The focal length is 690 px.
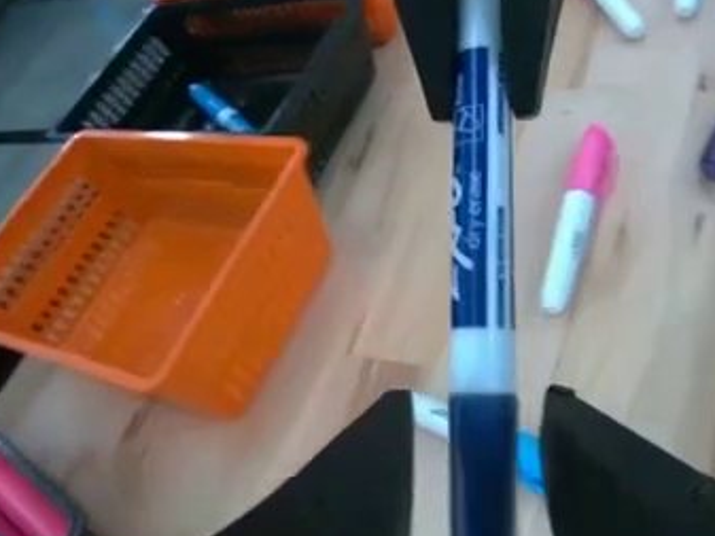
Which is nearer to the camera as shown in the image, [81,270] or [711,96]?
[711,96]

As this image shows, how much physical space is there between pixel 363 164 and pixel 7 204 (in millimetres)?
2345

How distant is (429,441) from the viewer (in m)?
0.234

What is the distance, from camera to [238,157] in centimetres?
29.7

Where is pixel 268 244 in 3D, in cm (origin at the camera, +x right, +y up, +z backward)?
(-3.3, 0.8, -26.2)

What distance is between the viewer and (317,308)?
0.295 metres

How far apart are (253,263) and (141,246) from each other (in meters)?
0.137

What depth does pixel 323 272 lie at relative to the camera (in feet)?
0.998

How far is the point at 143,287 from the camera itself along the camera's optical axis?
1.151ft

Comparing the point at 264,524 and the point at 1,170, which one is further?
the point at 1,170

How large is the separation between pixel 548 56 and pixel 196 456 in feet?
0.714

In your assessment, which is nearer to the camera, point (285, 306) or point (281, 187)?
point (281, 187)

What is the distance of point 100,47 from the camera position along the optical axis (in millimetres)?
2831

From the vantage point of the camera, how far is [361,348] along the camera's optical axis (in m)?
0.272

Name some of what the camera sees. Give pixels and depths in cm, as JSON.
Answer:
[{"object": "empty orange bin", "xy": [138, 278], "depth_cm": 35.6}]

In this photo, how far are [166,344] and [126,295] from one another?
4.8cm

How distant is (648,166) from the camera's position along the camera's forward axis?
0.869 ft

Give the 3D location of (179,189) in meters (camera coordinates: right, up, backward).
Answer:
(-0.085, 0.038, -0.344)
